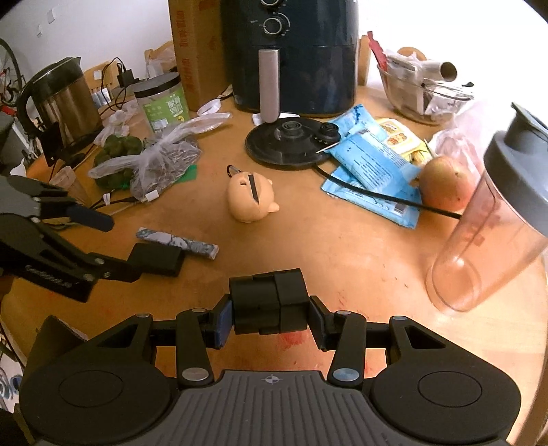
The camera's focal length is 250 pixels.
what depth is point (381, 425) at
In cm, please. 3.7cm
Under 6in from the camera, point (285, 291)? yes
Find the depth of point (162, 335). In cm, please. 8.2cm
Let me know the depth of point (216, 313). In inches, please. 4.1in
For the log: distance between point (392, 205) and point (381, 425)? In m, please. 0.225m
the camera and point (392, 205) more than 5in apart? yes
